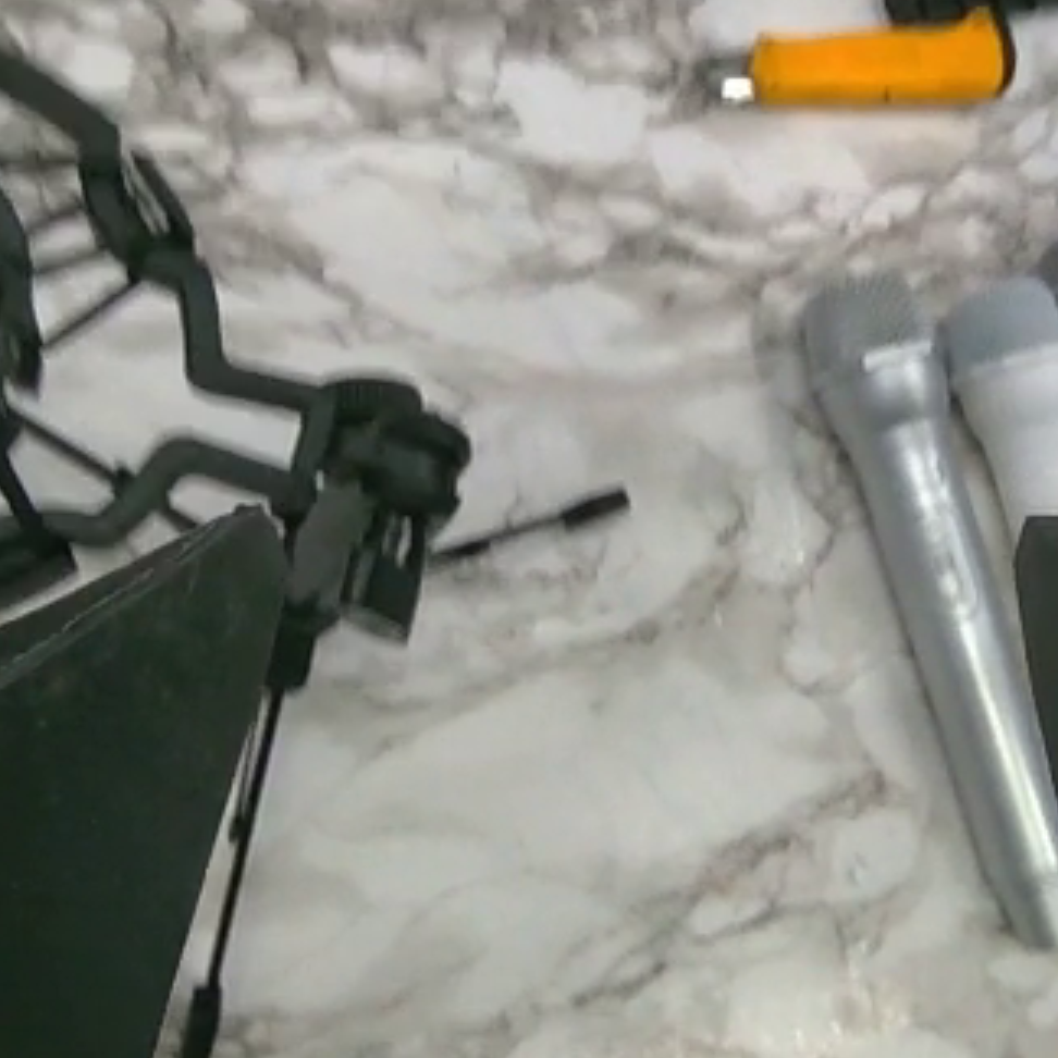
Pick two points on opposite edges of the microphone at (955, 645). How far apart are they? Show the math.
Actual size ~ 23.2 cm
Endpoints: (849, 278), (1041, 943)
Apparent size = sqrt((1041 - 849)**2 + (943 - 278)**2) = 692 px
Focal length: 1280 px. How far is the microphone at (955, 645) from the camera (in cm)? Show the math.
Depth = focal length * actual size / apparent size = 1280 * 23.2 / 692 = 42.9 cm
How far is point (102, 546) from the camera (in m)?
0.342
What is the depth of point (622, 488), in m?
0.424
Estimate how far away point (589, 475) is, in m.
0.424
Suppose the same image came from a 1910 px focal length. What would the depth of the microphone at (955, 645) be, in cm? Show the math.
Depth = focal length * actual size / apparent size = 1910 * 23.2 / 692 = 64.0 cm
